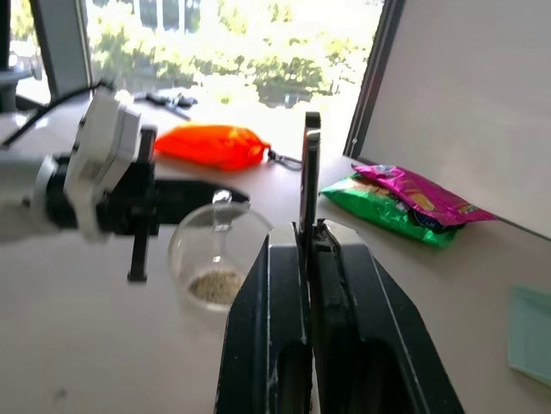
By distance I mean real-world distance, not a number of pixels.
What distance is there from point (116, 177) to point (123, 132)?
0.032 meters

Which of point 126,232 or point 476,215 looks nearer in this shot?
point 126,232

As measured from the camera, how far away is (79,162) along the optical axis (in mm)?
216

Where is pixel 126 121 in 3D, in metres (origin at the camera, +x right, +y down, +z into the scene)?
(-0.097, -0.061, 0.220)

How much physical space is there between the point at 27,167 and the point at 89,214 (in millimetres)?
55

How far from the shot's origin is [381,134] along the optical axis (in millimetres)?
768

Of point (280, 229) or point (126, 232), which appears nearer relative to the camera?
point (280, 229)

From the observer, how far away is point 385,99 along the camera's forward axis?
0.745m

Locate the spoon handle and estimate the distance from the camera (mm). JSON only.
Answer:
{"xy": [308, 169], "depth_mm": 78}

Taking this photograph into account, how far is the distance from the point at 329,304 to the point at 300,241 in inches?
0.79

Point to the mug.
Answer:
(218,257)

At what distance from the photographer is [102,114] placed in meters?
0.212

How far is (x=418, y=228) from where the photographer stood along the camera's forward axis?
1.704ft

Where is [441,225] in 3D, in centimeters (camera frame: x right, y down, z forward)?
(25.6, 1.6, 52.5)

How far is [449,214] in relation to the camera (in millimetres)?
553

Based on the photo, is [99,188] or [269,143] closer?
[99,188]

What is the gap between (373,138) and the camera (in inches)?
30.69

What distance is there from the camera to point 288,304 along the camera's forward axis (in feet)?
0.209

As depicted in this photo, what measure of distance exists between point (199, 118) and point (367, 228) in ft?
1.517
